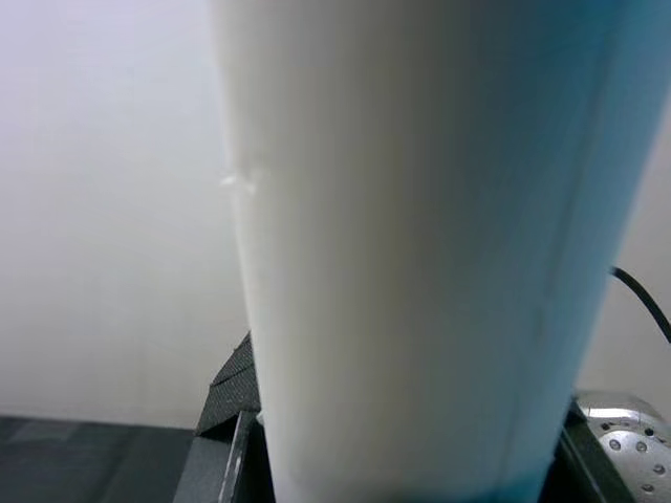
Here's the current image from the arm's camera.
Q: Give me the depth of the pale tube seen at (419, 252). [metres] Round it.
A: 0.05 metres
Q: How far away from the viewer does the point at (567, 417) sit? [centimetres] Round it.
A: 7 centimetres
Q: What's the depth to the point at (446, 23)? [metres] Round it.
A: 0.04 metres
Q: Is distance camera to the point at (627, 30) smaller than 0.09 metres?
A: Yep
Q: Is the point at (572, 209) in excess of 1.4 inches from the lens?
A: Yep
